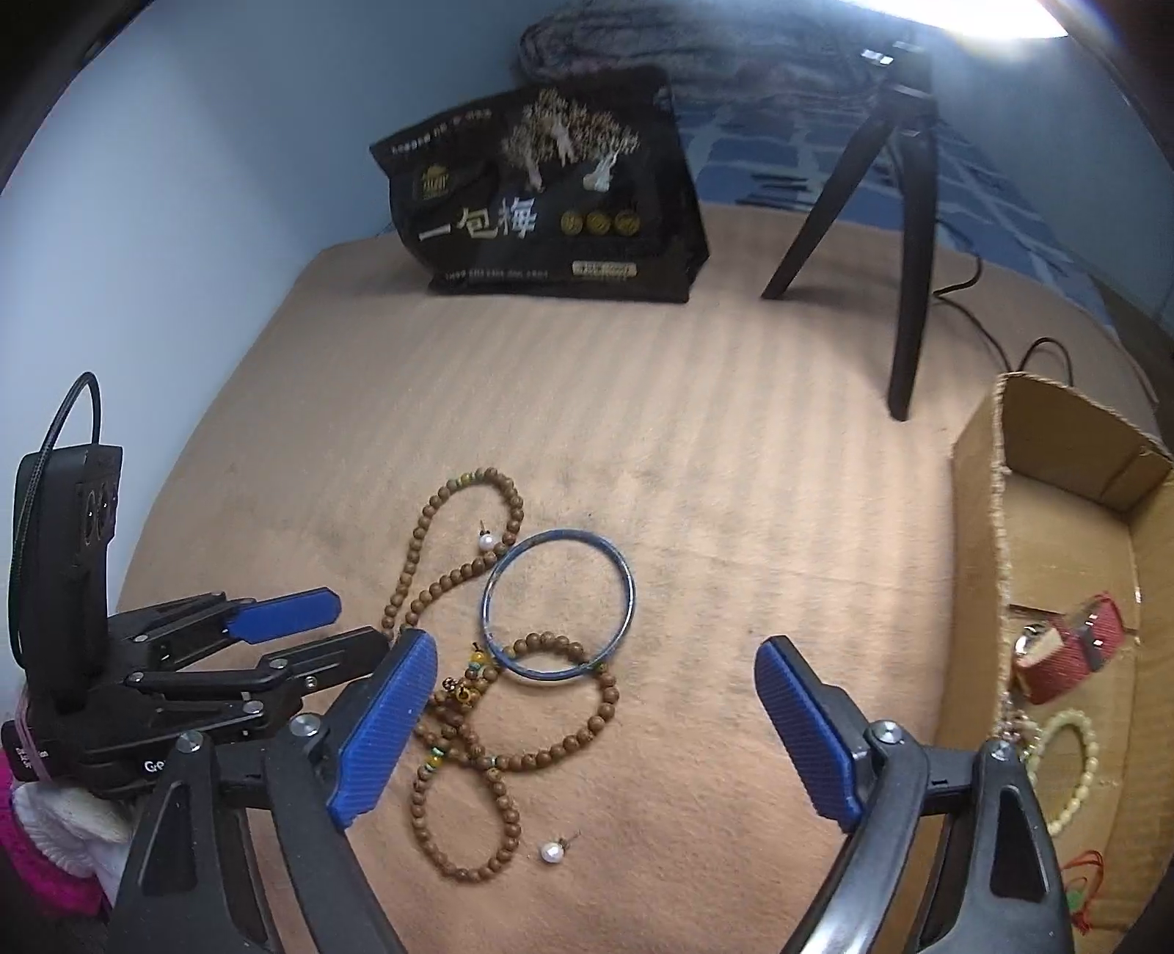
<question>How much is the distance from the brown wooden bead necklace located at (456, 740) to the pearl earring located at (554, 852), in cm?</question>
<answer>6.5 cm</answer>
